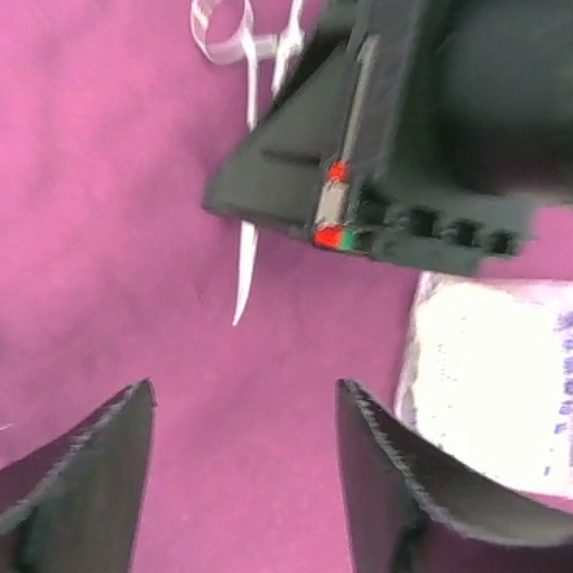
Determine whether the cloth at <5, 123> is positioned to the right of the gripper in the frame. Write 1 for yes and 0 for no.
0
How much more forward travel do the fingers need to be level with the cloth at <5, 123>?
Around 10.5 cm.
